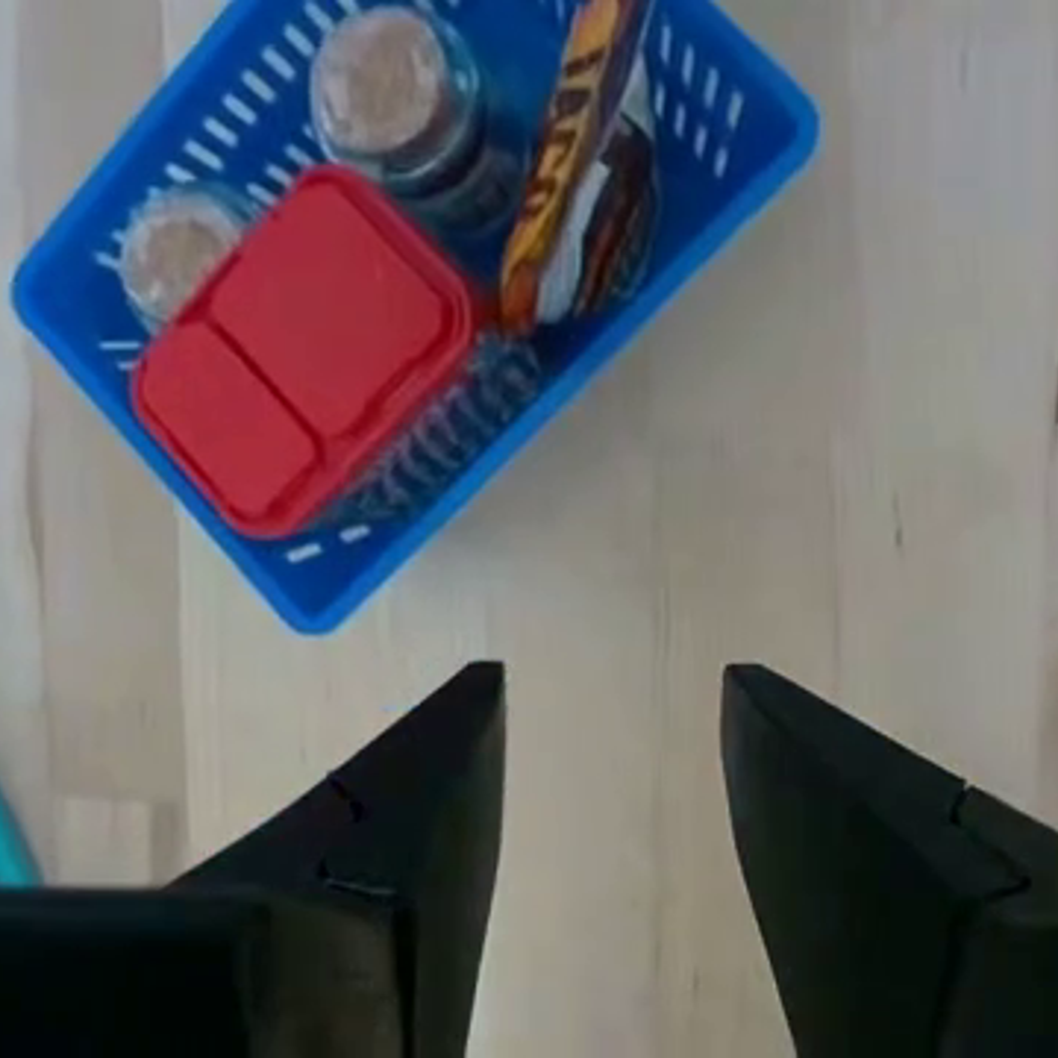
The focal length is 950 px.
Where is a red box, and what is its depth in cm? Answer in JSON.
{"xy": [298, 348], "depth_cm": 17.8}
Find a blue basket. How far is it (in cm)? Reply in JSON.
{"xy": [753, 148], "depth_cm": 20.1}
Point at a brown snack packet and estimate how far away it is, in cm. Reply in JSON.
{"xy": [574, 148], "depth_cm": 16.9}
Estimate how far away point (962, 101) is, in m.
0.229
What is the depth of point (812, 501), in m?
0.243
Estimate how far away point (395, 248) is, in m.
0.175
